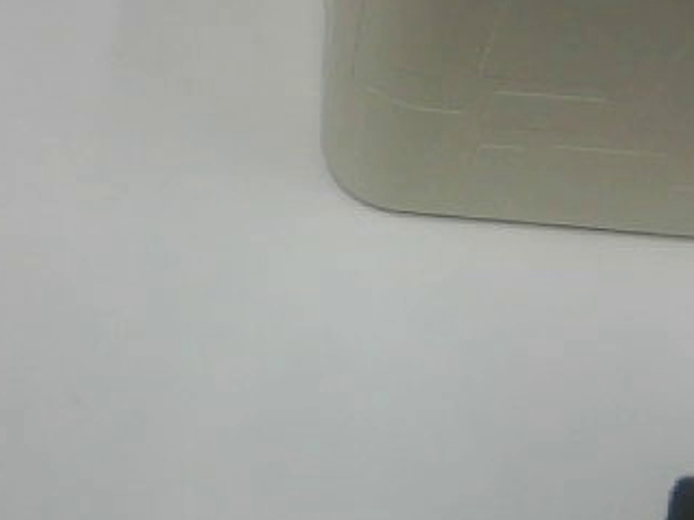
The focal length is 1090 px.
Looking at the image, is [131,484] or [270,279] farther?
[270,279]

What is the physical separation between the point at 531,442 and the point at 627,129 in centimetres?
11.0

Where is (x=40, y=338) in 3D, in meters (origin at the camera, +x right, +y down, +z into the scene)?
(-0.108, 0.028, 0.377)

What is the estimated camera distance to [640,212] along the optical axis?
0.418m

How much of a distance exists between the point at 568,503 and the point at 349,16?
0.175 meters

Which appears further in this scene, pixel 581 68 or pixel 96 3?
pixel 96 3

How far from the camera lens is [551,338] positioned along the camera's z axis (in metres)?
0.405

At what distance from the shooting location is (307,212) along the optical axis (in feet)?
1.393

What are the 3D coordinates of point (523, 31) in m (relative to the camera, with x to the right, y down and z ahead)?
(0.052, -0.068, 0.331)

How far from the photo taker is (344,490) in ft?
1.179

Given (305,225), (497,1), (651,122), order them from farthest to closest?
1. (305,225)
2. (651,122)
3. (497,1)

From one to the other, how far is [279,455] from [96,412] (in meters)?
0.064

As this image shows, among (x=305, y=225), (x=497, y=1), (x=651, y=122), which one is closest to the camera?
(x=497, y=1)

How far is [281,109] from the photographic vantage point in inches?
17.88

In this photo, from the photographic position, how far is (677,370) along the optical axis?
404mm

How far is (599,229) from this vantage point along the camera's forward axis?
43.6cm

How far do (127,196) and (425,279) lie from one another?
0.119 metres

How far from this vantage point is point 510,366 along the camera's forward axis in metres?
0.395

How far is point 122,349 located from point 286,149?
0.372 feet

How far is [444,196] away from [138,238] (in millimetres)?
117

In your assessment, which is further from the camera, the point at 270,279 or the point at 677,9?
the point at 270,279

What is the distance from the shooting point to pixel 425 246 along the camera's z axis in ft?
1.385

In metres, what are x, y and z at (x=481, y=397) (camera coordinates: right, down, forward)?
(0.047, 0.048, 0.387)
